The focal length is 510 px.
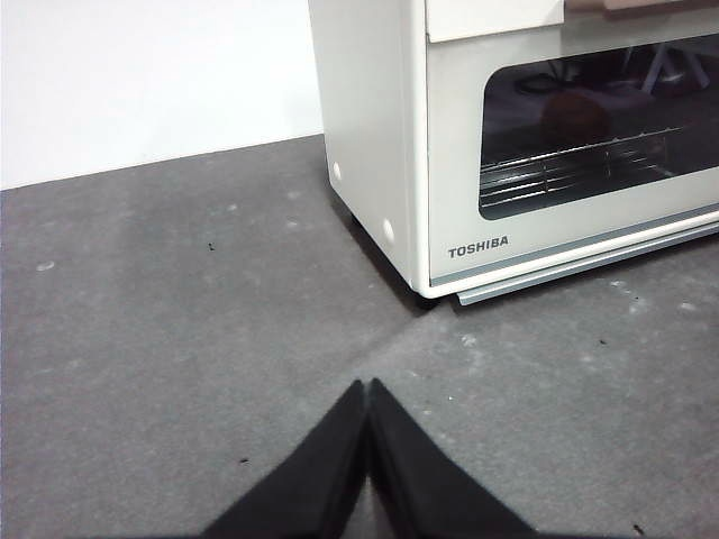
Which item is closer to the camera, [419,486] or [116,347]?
[419,486]

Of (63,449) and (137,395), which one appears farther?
(137,395)

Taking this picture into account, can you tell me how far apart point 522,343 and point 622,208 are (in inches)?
4.77

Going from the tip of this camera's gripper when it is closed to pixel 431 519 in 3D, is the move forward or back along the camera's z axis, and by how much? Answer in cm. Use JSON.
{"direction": "back", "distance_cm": 4.7}

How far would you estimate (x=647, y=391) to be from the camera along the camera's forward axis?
280 mm

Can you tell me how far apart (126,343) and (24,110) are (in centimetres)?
42.5

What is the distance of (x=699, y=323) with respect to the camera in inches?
12.71

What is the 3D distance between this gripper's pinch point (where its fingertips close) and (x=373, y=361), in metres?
0.199

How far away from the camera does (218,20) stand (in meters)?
0.626

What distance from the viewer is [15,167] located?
25.14 inches

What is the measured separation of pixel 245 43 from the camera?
648mm

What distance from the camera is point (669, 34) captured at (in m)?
0.287

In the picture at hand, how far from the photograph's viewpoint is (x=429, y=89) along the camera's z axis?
0.263 metres

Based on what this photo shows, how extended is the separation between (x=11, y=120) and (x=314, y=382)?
1.817ft

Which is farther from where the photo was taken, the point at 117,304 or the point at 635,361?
the point at 117,304

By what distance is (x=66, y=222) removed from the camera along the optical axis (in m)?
0.543

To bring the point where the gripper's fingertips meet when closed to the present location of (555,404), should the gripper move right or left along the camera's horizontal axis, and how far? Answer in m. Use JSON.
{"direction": "right", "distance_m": 0.101}

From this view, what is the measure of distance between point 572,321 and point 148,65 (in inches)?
22.52

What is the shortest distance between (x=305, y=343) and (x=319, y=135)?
18.42 inches

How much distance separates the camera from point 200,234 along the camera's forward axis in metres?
0.497

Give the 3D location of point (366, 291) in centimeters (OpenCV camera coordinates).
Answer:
(-0.1, 1.6, 38.7)

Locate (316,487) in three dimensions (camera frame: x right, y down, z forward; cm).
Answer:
(-0.8, 3.6, 8.4)

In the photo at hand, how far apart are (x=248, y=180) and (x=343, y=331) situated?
326mm

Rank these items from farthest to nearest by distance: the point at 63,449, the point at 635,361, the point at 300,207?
1. the point at 300,207
2. the point at 635,361
3. the point at 63,449

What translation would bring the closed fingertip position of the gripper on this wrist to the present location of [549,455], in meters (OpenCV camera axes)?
(0.088, 0.061, 0.127)

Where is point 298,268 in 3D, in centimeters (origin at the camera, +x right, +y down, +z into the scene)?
(-5.8, -0.1, 42.4)

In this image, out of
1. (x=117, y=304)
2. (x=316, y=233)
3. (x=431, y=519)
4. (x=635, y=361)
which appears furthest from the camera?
(x=316, y=233)
